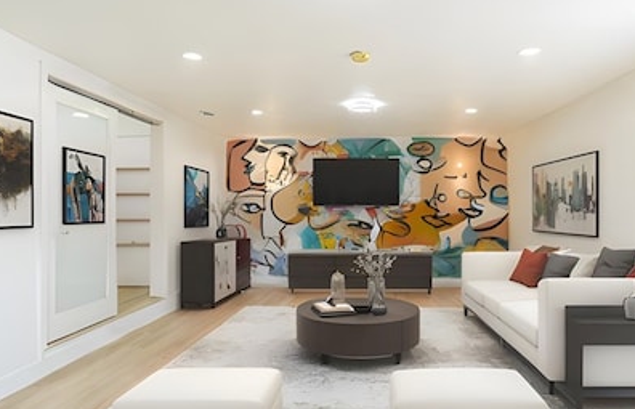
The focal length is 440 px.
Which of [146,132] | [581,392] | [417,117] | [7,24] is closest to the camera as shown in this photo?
[581,392]

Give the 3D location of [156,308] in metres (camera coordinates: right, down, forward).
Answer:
(-1.90, 1.28, 5.57)

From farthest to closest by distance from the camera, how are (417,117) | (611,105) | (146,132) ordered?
(146,132) > (417,117) > (611,105)

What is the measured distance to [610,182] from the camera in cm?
405

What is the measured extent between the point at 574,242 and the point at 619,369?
253 centimetres

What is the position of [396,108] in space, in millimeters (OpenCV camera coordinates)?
(1010, -1182, 5355)

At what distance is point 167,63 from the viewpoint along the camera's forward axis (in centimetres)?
404

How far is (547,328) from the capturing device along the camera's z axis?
2.75 m

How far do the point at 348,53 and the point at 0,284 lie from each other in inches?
121

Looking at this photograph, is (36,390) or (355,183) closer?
(36,390)

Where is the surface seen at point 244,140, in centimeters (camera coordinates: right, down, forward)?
(-118, -108, 771)

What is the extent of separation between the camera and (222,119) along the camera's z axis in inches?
249

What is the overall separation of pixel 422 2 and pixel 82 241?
379cm

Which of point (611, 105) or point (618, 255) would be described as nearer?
point (618, 255)

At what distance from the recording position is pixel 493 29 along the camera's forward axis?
9.70 ft

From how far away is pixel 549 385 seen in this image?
9.61 feet

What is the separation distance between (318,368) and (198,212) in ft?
12.6

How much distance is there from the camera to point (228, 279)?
6503 mm

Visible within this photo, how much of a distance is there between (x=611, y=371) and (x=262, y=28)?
331 centimetres

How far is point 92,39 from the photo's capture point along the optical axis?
3.57 metres

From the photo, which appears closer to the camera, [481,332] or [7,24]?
[7,24]

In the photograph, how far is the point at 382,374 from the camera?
3389 mm

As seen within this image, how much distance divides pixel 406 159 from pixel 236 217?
304 centimetres
